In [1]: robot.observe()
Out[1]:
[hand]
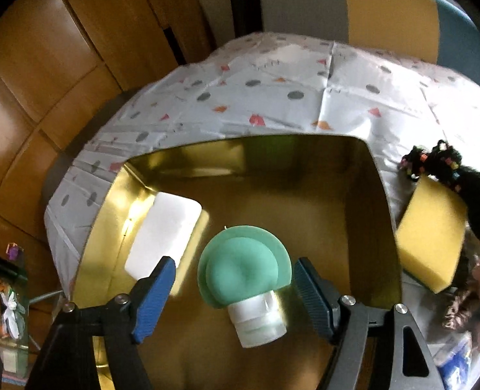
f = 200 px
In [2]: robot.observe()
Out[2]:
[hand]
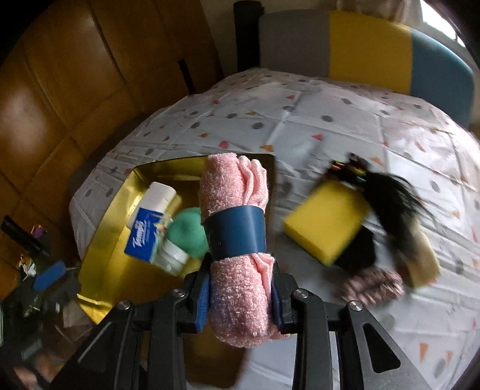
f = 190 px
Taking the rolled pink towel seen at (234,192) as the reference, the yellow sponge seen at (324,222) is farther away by 80 mm.
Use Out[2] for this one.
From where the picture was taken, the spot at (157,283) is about 224 mm away.
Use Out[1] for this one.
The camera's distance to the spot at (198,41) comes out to 937 mm.
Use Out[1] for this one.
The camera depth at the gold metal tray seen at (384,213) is 115 mm.
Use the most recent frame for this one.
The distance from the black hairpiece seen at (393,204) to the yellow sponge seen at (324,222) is 84 mm.
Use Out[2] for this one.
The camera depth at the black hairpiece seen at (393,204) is 145 mm.
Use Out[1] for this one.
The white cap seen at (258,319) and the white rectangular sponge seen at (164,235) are 117 mm apart.
